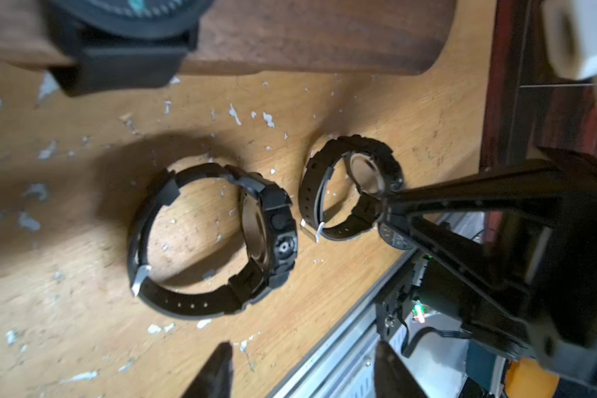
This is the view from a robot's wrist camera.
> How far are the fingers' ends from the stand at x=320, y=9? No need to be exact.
10 centimeters in a straight line.
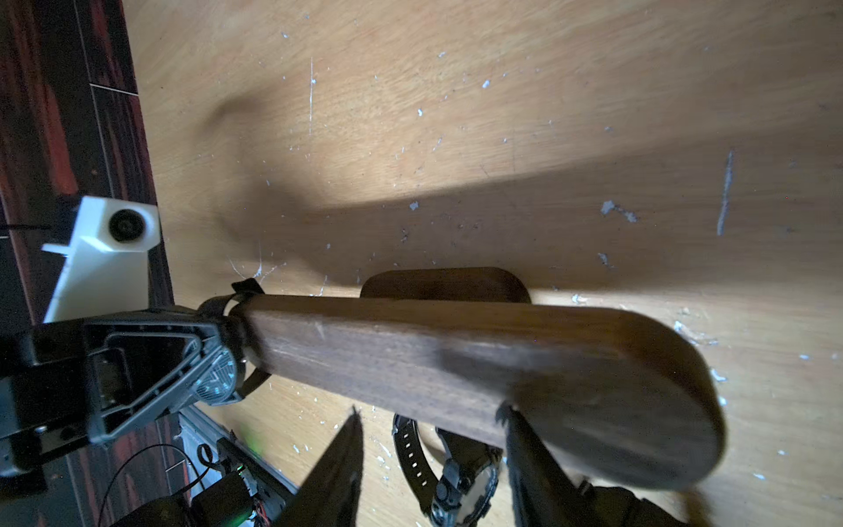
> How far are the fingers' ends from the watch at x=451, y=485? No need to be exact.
10 centimeters in a straight line.
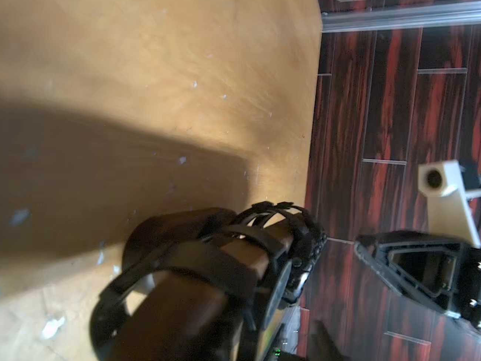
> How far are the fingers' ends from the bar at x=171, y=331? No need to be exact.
4 centimeters in a straight line.
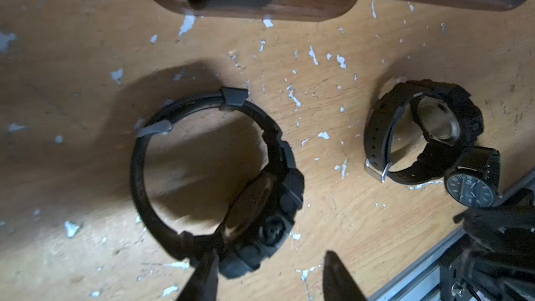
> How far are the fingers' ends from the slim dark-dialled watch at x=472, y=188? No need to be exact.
25 centimeters in a straight line.
